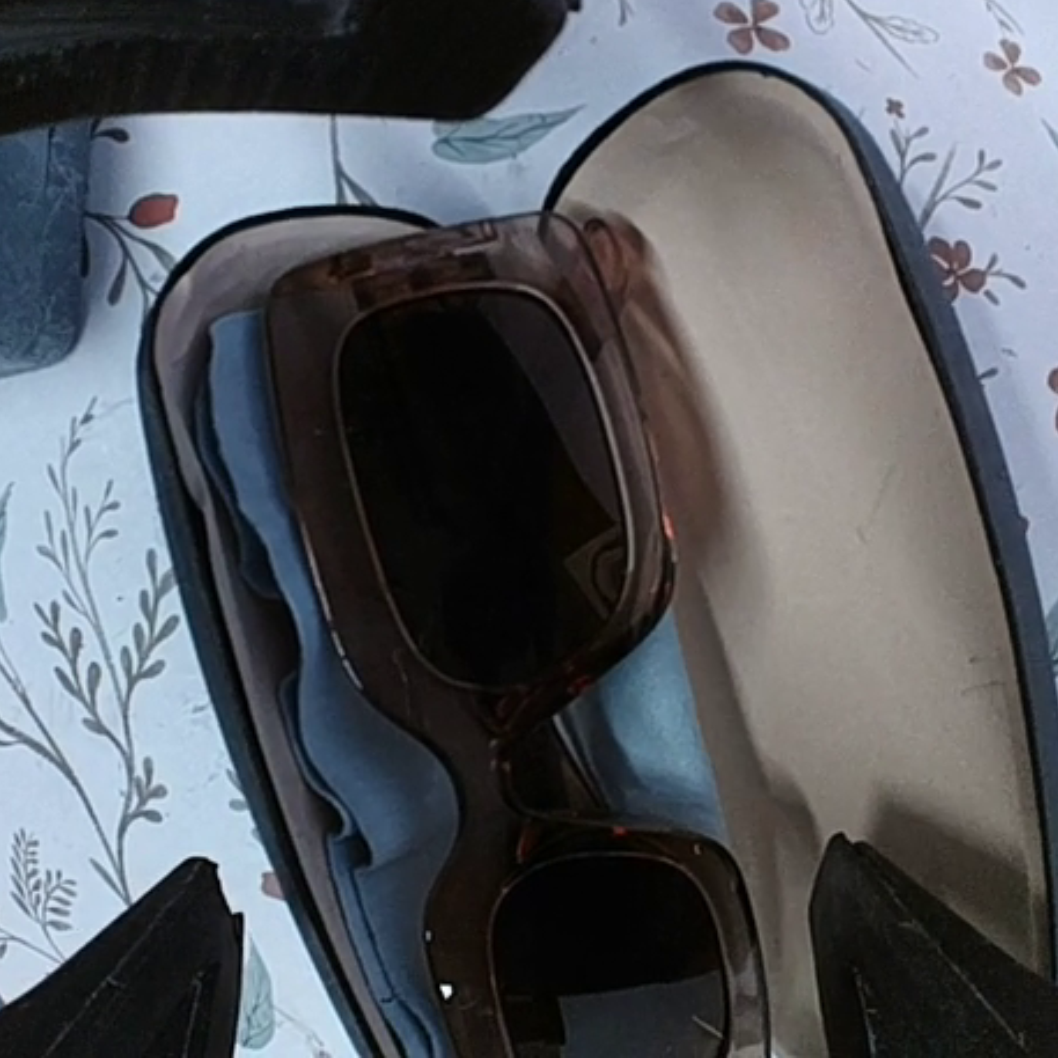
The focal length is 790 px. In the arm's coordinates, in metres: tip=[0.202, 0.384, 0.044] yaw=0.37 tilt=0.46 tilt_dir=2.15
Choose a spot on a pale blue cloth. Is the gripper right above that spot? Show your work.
Pale blue cloth: pixel (364, 755)
Where the gripper would land: (525, 901)
Gap right in the image ≈ -0.018 m
Gap up in the image ≈ 0.022 m
Image right, in the arm's axes = (cos(yaw), sin(yaw)) = (cos(0.37), sin(0.37)) = (0.932, 0.362)
Image up, in the arm's axes = (-sin(yaw), cos(yaw)) = (-0.362, 0.932)
Move = gap right * image right + gap up * image up = -0.018 * (0.932, 0.362) + 0.022 * (-0.362, 0.932) = (-0.025, 0.014) m
New position = tip + move = (0.202, 0.384) + (-0.025, 0.014) = (0.177, 0.398) m
Length of the move = sqrt((-0.025)^2 + 0.014^2) = 0.029 m
Lined up (within 0.02 m)? 0.029 >= 0.02, so no
